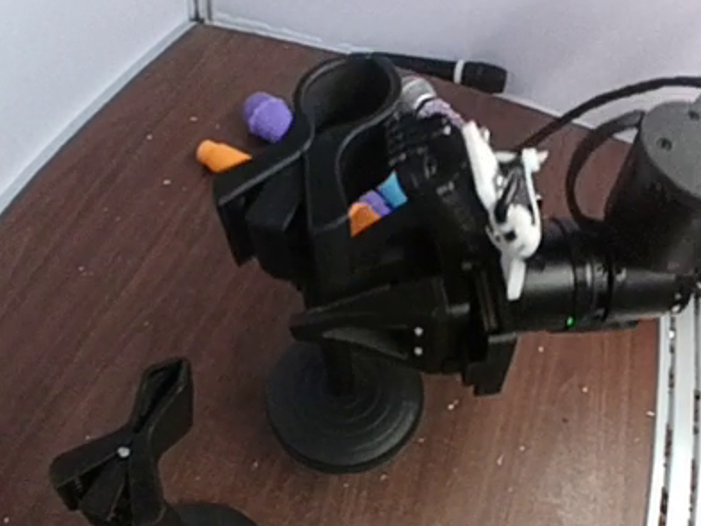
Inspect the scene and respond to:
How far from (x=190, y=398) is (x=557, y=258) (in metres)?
0.178

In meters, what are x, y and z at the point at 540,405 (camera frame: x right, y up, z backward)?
(0.163, -0.121, -0.488)

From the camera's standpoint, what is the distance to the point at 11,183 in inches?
25.03

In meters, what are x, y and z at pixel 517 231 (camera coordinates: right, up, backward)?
(0.066, 0.013, -0.232)

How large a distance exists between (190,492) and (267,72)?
55.7 cm

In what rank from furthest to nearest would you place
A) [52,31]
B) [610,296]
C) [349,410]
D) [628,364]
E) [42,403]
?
[52,31]
[628,364]
[42,403]
[349,410]
[610,296]

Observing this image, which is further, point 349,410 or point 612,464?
point 612,464

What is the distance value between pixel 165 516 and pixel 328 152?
0.154 metres

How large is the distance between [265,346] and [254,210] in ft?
1.024

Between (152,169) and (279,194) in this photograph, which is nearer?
(279,194)

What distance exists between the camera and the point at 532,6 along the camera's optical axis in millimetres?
740

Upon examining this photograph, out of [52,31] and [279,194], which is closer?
[279,194]

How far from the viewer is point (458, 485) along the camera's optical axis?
44.0cm

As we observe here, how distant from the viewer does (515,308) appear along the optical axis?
273 millimetres

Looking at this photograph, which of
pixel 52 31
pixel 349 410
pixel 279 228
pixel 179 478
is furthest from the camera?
pixel 52 31

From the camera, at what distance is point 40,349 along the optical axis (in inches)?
19.45

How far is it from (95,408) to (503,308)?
0.361 metres

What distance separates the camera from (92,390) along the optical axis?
1.553 ft

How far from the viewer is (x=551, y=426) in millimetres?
475

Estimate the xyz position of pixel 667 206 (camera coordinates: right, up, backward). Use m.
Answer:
(0.127, 0.025, -0.219)

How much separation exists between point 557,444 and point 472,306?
267 mm

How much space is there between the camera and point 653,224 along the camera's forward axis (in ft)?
0.765

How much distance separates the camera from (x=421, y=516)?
423mm
